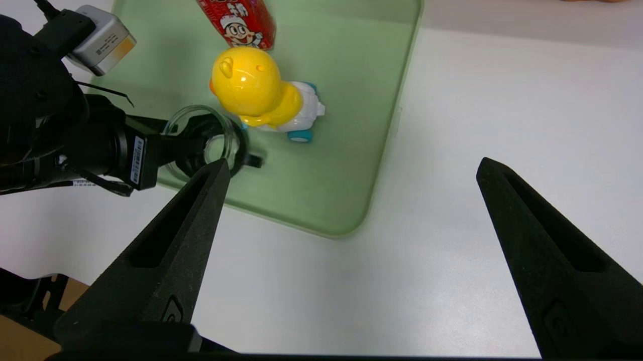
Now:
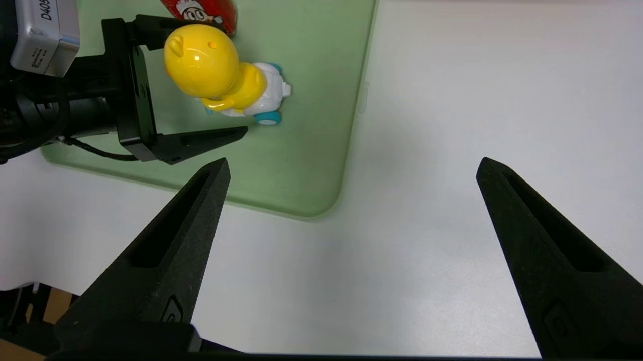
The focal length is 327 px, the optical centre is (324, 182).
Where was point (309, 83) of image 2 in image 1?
[343, 104]
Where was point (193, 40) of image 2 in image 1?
[242, 63]
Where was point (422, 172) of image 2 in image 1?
[449, 201]
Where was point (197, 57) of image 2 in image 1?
[243, 78]
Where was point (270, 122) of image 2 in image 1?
[302, 139]
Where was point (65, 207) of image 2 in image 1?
[93, 204]
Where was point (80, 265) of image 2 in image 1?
[103, 262]
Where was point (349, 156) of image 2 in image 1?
[377, 178]
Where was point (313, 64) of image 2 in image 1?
[348, 86]
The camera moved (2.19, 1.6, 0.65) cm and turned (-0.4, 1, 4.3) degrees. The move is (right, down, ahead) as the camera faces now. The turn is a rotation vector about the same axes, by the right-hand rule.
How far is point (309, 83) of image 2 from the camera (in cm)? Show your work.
Same point in image 1: (343, 104)
Lens distortion: small
Corrected for the turn = (343, 104) rotated by (0.4, -1, -4.3) degrees = (331, 101)
Shift in x = 331 − 309 = 22 px
Pixels from centre = 331 − 324 = 7 px
Depth = (focal length × move right − pixels from centre × move ahead) ÷ shift = (327 × 2.19 − 7 × 0.65) ÷ 22 = (716.13 − 4.55) ÷ 22 = 711.58 ÷ 22 = 32.3 cm
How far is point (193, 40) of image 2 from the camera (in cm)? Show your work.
Same point in image 1: (242, 63)
Lens distortion: small
Corrected for the turn = (242, 63) rotated by (0.4, -1, -4.3) degrees = (227, 67)
Shift in x = 227 − 193 = 34 px
Pixels from centre = 227 − 324 = -97 px
Depth = (focal length × move right − pixels from centre × move ahead) ÷ shift = (327 × 2.19 − (-97) × 0.65) ÷ 34 = (716.13 − (-63.05)) ÷ 34 = 779.18 ÷ 34 = 22.9 cm
